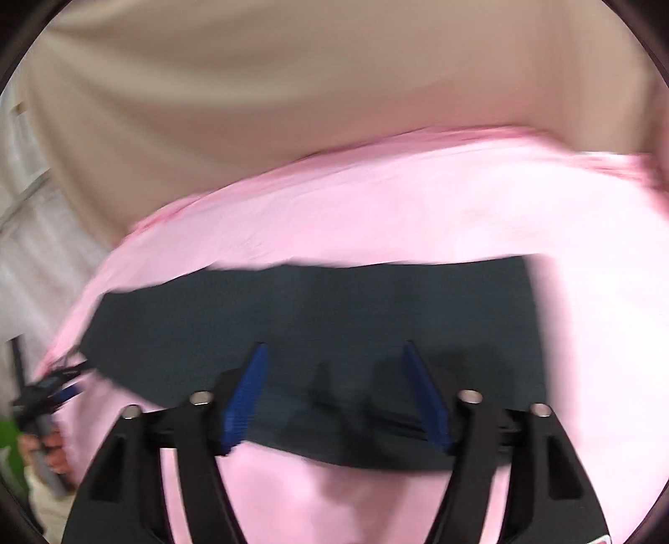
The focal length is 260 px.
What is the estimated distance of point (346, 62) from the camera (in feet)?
0.900

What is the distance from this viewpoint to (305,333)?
25.7cm

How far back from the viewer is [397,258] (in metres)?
0.304

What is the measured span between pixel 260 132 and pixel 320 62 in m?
0.165

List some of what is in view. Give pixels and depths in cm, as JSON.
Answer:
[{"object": "pants", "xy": [334, 309], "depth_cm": 26.9}]

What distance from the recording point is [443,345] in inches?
7.97

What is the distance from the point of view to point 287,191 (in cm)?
51.3

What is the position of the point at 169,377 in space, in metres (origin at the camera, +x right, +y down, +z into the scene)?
(-0.202, 0.124, 0.251)

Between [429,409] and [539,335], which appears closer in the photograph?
[429,409]

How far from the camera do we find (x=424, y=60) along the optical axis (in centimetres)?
25.6

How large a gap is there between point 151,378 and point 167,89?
0.508m

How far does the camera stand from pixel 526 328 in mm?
180

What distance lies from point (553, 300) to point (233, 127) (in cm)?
52.4

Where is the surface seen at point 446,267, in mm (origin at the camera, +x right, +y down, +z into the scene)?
(116, -9, 259)

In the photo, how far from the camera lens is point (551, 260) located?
22.0 cm

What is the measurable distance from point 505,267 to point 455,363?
124 millimetres

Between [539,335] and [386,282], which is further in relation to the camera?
[386,282]

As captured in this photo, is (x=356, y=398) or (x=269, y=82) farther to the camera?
(x=269, y=82)
